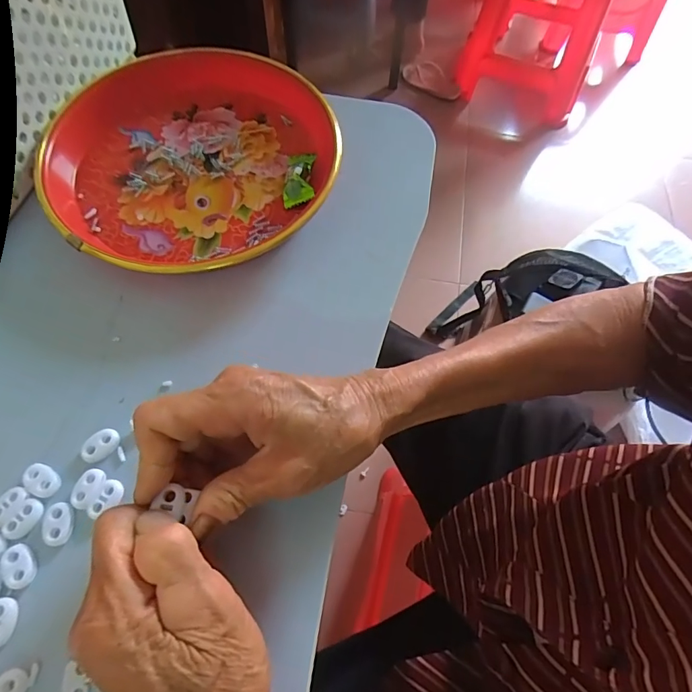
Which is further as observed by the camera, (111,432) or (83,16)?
(83,16)

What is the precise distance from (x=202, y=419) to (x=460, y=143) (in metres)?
1.531

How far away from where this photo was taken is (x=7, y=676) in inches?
8.35

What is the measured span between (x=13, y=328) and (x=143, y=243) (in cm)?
10.0

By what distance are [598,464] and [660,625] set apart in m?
0.184

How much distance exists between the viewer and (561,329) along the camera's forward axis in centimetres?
27.9

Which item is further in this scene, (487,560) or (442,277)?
(442,277)

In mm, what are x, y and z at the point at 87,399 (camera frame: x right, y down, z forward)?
(-162, 34, 278)

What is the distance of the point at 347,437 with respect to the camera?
8.42 inches

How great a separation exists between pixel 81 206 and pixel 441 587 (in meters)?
0.428

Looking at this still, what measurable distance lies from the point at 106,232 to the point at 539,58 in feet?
6.735

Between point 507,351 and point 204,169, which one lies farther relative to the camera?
point 204,169

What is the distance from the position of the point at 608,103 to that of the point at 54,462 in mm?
2187

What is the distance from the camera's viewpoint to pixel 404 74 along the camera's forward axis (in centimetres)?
164.2

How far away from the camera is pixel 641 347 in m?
0.286

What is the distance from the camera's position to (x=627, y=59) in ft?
5.631

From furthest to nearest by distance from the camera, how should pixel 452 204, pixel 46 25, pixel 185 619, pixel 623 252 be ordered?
pixel 452 204 > pixel 623 252 > pixel 46 25 > pixel 185 619

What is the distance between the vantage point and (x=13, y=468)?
261mm

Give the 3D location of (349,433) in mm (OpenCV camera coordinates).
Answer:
(2, 42, 215)

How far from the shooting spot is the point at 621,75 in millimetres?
1738

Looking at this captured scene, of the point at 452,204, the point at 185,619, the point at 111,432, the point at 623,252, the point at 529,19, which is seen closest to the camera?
the point at 185,619

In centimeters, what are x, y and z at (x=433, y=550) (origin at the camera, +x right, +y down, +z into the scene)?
(8.1, 18.9, 40.8)

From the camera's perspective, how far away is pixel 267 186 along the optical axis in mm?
348
